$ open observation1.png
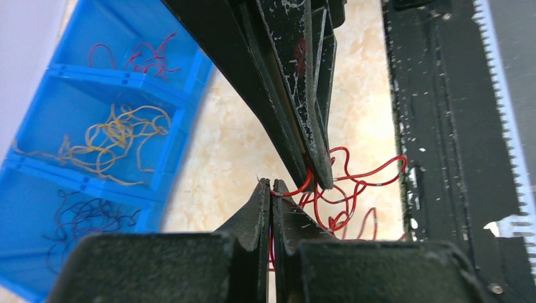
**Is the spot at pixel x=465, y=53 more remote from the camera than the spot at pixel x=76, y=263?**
yes

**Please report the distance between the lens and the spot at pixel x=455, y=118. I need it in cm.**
From the lens, the spot at pixel x=455, y=118 is about 34.6cm away.

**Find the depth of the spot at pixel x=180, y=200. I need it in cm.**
Seen from the camera, the spot at pixel x=180, y=200 lies at a depth of 43.3cm.

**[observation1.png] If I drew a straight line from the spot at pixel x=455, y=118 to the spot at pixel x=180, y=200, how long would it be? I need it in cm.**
Going straight from the spot at pixel x=455, y=118 to the spot at pixel x=180, y=200 covers 40.8cm.

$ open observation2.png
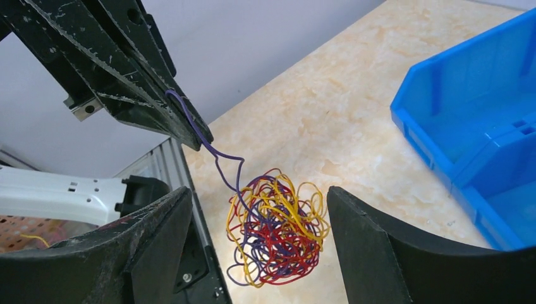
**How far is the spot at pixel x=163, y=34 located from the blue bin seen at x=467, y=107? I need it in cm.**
The Euclidean distance from the spot at pixel x=163, y=34 to the blue bin seen at x=467, y=107 measures 58.7cm.

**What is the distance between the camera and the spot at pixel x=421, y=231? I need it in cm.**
Seen from the camera, the spot at pixel x=421, y=231 lies at a depth of 8.8cm.

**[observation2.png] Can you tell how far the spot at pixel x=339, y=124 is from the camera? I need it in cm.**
The range from the camera to the spot at pixel x=339, y=124 is 51.9cm.

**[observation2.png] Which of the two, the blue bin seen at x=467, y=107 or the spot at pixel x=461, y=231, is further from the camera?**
Out of the blue bin seen at x=467, y=107 and the spot at pixel x=461, y=231, the one further from the camera is the blue bin seen at x=467, y=107.

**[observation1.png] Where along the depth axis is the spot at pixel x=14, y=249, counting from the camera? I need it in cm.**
Judging by eye, the spot at pixel x=14, y=249 is 42.9cm from the camera.

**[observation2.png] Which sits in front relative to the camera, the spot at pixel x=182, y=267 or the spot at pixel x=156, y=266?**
Of the spot at pixel x=182, y=267 and the spot at pixel x=156, y=266, the lower depth value goes to the spot at pixel x=156, y=266.

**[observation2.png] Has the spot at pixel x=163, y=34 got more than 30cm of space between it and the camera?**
yes

